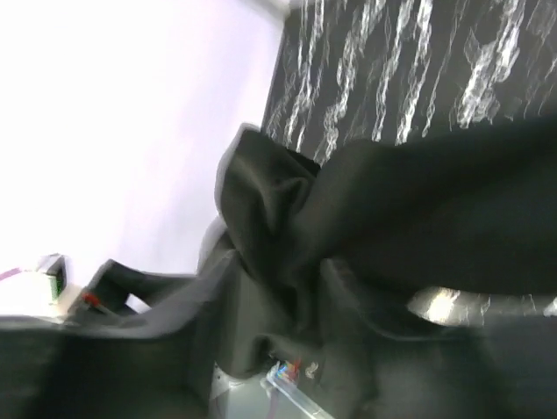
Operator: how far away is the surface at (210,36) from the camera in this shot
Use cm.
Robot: Close to 79 cm.
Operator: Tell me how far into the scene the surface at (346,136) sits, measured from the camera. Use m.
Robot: It's roughly 0.68 m from the lens.
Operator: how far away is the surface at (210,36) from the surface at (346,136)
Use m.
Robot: About 0.40 m apart.
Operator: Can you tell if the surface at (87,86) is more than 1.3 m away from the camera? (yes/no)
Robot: No.
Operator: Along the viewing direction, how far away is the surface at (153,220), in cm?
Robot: Roughly 80 cm from the viewpoint.
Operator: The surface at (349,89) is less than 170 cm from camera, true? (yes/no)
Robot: Yes.
